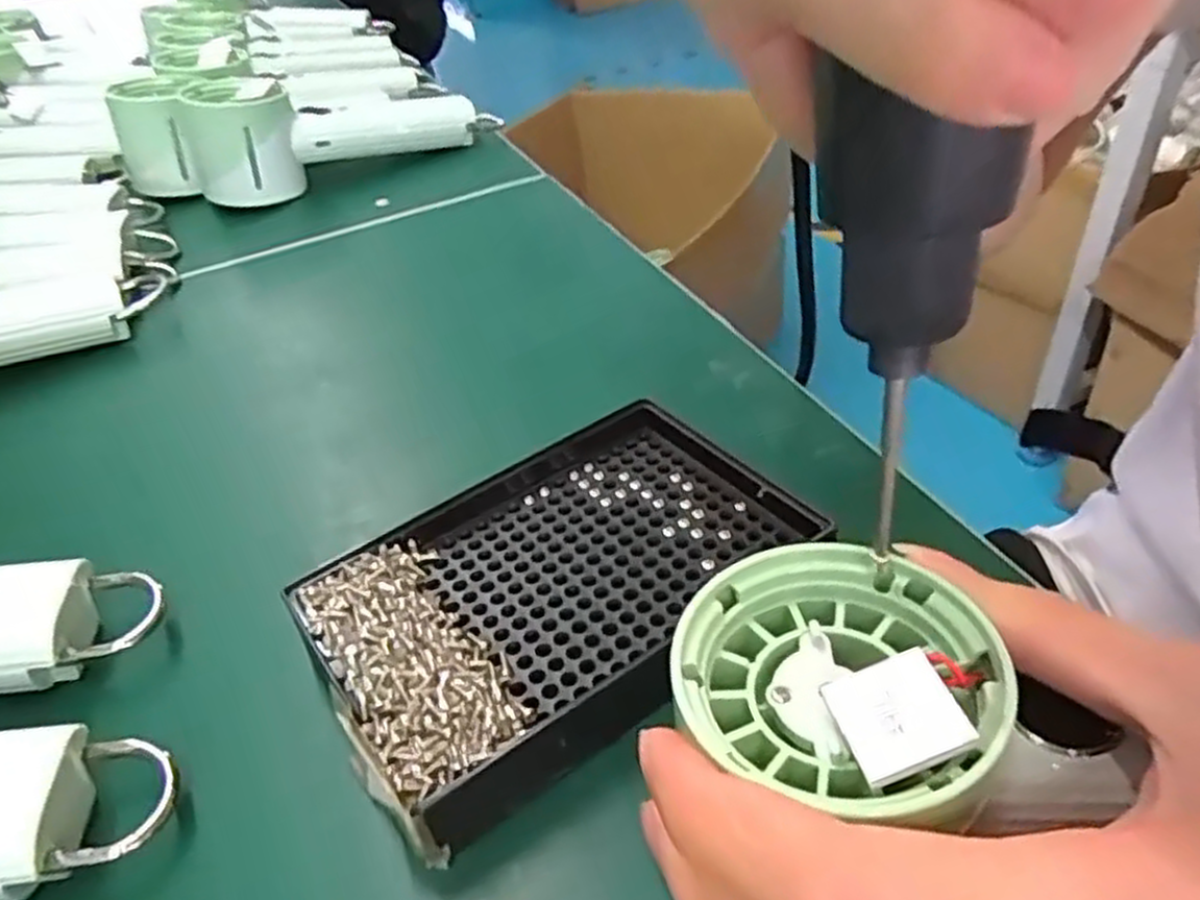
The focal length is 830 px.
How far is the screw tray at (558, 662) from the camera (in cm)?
24.7
